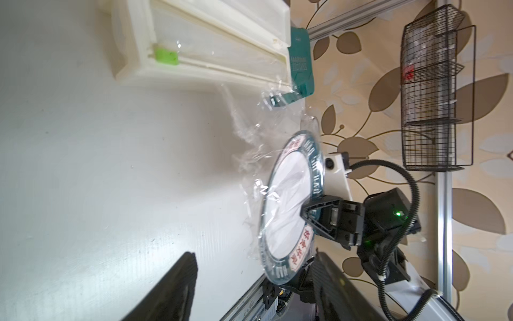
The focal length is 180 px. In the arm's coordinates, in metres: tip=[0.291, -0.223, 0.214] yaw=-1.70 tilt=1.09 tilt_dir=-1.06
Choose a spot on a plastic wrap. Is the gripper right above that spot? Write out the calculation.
Plastic wrap: pixel (282, 163)
Spot straight below the gripper: (110, 216)
Error right in the picture: about 0.106 m
Error up in the picture: about 0.056 m
Picture right, in the arm's axes = (cos(yaw), sin(yaw)) = (cos(-1.70), sin(-1.70)) = (-0.129, -0.992)
Picture up, in the arm's axes = (-sin(yaw), cos(yaw)) = (0.992, -0.129)
Move = error right * picture right + error up * picture up = 0.106 * (-0.129, -0.992) + 0.056 * (0.992, -0.129) = (0.042, -0.112) m
Goal = tip + move = (0.291, -0.223) + (0.042, -0.112) = (0.333, -0.335) m
Length of the move = sqrt(0.042^2 + (-0.112)^2) = 0.120 m
Lined up (within 0.02 m)? 0.120 >= 0.02, so no
